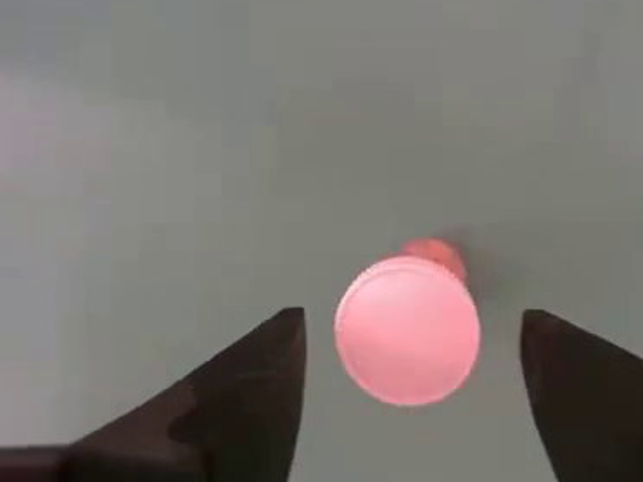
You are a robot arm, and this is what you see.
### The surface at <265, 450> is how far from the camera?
80mm.

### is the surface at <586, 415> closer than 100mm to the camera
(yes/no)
yes

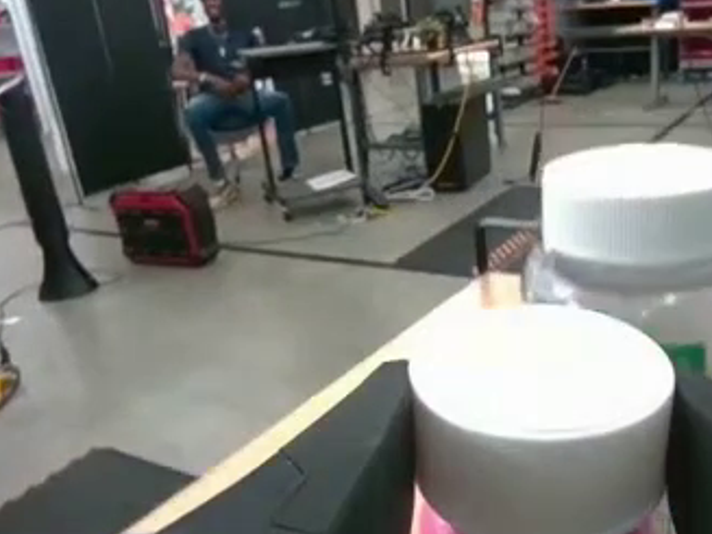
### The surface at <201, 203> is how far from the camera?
3611mm.

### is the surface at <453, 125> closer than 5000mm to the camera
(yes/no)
yes

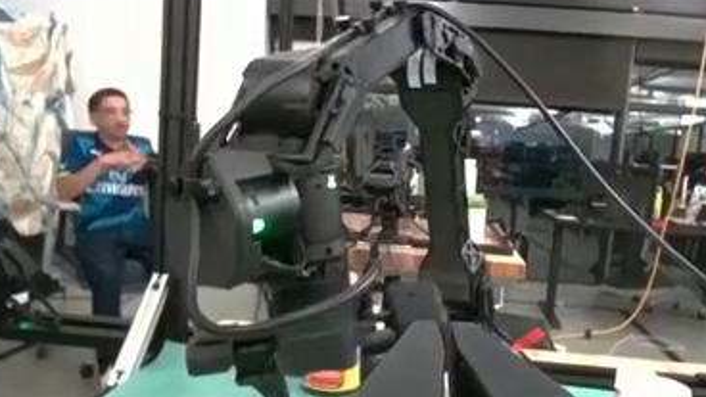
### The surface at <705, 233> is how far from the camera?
3726mm.

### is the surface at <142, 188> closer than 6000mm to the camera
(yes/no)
yes

